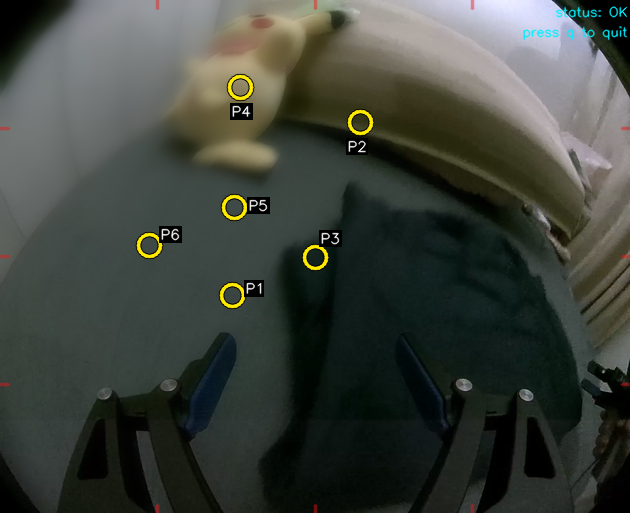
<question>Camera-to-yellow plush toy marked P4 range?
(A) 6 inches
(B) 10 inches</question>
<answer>(B) 10 inches</answer>
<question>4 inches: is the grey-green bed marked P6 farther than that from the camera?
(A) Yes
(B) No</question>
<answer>(A) Yes</answer>
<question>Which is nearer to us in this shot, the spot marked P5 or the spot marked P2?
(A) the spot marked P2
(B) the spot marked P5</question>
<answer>(B) the spot marked P5</answer>
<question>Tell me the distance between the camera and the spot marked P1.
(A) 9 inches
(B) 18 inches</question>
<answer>(A) 9 inches</answer>
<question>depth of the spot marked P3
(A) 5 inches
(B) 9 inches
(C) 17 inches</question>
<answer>(B) 9 inches</answer>
